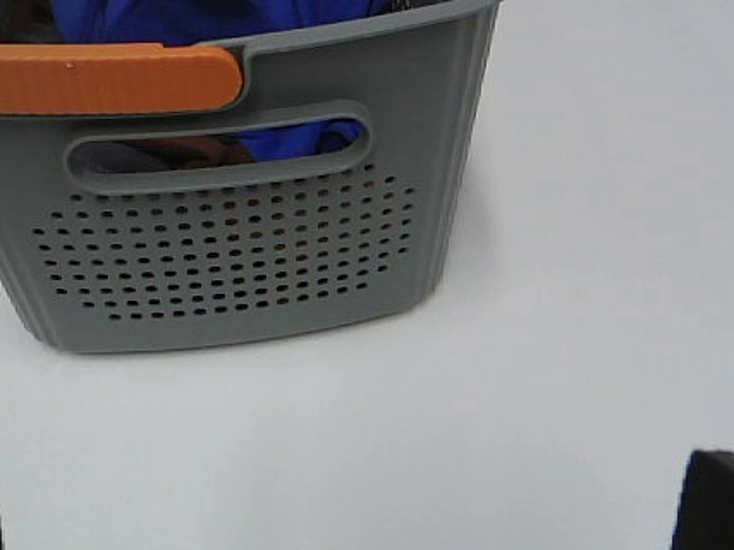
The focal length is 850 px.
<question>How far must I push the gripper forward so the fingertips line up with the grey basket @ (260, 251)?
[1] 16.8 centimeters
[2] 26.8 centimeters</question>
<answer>[2]</answer>
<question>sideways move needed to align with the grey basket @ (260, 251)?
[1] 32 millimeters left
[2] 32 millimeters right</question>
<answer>[1]</answer>
